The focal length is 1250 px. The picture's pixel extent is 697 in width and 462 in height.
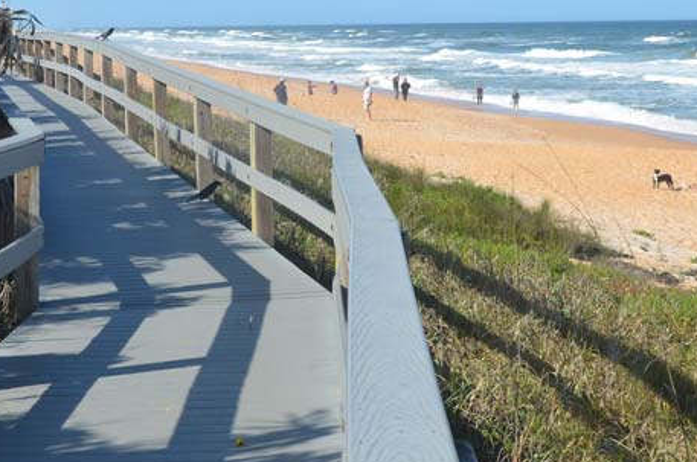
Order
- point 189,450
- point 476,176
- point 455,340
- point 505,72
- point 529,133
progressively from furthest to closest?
point 505,72, point 529,133, point 476,176, point 455,340, point 189,450

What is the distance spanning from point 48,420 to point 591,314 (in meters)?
3.42

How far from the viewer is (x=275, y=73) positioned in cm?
6347

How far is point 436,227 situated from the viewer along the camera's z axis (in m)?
11.9

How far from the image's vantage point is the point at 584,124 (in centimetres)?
3848

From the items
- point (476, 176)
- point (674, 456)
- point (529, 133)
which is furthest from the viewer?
point (529, 133)

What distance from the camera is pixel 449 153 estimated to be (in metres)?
27.1

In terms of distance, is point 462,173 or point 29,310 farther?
point 462,173

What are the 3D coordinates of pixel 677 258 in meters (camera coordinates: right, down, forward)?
(4.05, 0.33, 15.43)

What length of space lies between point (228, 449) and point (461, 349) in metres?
1.98

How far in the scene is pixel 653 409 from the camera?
5.91m

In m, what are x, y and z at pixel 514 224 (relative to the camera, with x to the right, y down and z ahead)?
(1.71, -0.07, 12.92)

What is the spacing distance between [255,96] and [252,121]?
29 centimetres

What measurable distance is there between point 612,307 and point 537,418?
2.48 metres

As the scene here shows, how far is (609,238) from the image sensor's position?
1599cm

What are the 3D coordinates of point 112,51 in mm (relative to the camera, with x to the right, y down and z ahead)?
(-2551, -1943, 13420)

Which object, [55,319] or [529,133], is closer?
[55,319]

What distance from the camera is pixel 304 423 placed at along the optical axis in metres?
4.71

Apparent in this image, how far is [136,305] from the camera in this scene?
22.0 ft

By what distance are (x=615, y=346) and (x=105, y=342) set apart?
8.20 feet

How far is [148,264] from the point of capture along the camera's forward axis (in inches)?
299

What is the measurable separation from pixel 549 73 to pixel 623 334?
60.0 meters

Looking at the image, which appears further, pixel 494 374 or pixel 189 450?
pixel 494 374
